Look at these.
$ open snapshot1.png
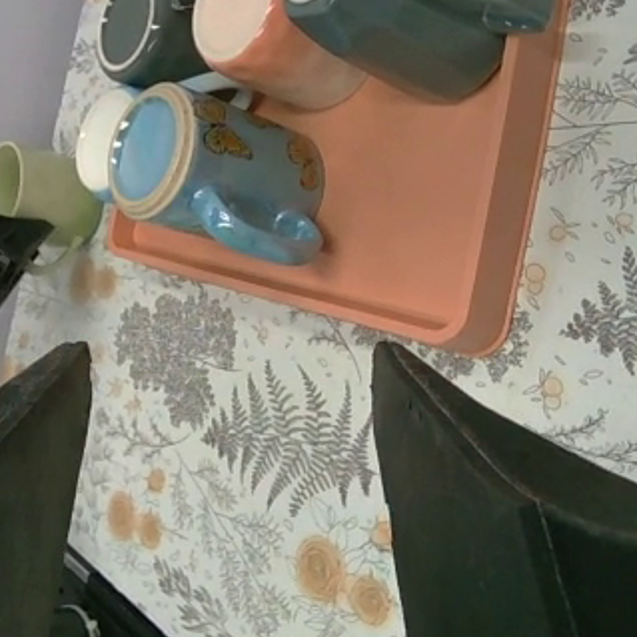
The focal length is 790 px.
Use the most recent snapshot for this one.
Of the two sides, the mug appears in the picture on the left.
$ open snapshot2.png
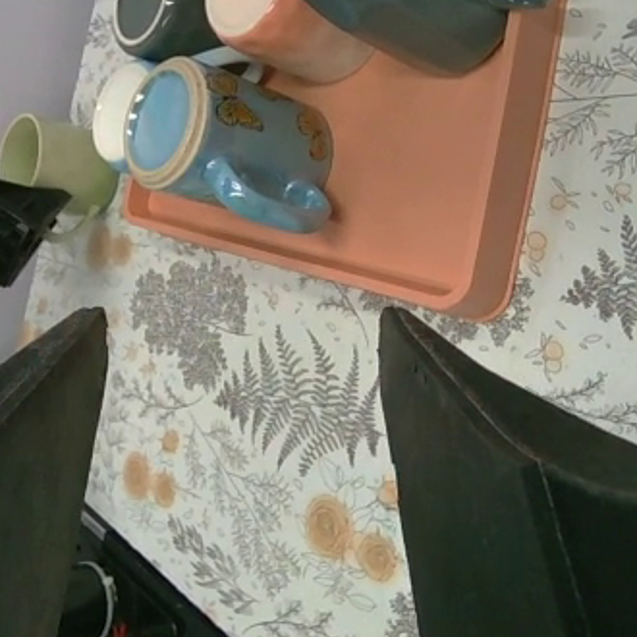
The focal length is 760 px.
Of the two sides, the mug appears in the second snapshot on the left.
